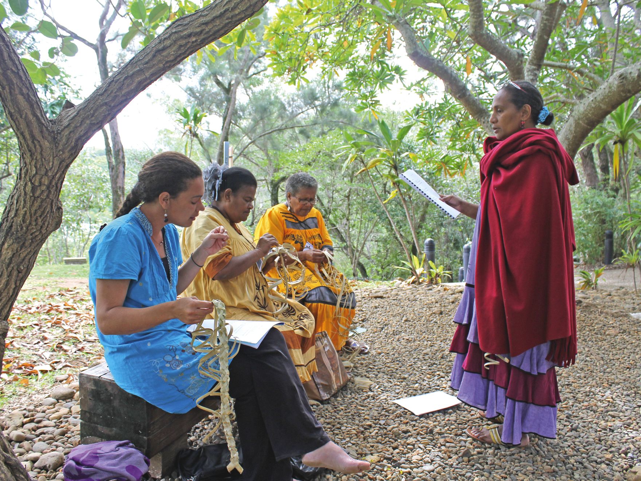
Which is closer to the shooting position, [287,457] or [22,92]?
[22,92]

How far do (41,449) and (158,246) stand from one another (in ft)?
3.84

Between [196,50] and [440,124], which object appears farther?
[440,124]

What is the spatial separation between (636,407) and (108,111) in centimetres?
321

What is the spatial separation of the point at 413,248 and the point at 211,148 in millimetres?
6033

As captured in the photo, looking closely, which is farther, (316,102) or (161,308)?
(316,102)

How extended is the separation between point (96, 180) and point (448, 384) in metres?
12.5

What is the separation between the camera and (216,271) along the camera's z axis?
7.58 ft

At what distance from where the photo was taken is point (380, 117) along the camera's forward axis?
12.5m

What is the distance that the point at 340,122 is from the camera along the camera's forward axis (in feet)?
36.8

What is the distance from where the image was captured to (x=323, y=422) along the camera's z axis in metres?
2.53

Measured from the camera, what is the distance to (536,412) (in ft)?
6.80

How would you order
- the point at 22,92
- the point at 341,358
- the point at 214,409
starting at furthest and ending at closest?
the point at 341,358, the point at 214,409, the point at 22,92

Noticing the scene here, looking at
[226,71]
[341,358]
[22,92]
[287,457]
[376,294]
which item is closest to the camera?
[22,92]

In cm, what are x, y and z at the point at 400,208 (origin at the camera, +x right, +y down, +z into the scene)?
(191, -76, 1055)

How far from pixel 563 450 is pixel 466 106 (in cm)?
326

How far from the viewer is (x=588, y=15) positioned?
655 centimetres

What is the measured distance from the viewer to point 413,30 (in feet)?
14.8

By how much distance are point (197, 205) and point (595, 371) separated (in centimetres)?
301

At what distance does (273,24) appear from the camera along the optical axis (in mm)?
4616

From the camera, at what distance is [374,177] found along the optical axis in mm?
10902

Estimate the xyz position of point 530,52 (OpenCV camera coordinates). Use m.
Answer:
(2.03, -1.81, 4.27)

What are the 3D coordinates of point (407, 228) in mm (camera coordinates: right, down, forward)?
(2173, -301, 10941)
